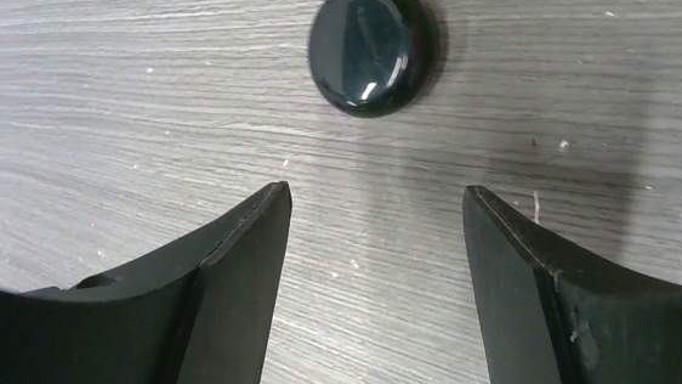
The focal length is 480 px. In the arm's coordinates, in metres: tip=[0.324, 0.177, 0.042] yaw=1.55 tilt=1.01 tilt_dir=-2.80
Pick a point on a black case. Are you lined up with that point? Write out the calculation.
Black case: pixel (370, 45)
Going straight down, the gripper lands at: (414, 189)
Error right in the image ≈ -0.005 m
Error up in the image ≈ 0.049 m
Image right, in the arm's axes = (cos(yaw), sin(yaw)) = (cos(1.55), sin(1.55)) = (0.021, 1.000)
Image up, in the arm's axes = (-sin(yaw), cos(yaw)) = (-1.000, 0.021)
Move = error right × image right + error up × image up = -0.005 × (0.021, 1.000) + 0.049 × (-1.000, 0.021) = (-0.049, -0.004) m
Goal = tip + move = (0.324, 0.177) + (-0.049, -0.004) = (0.275, 0.173) m
Length of the move = √((-0.049)² + (-0.004)²) = 0.049 m
Lined up (within 0.02 m)? 0.049 ≥ 0.02, so no
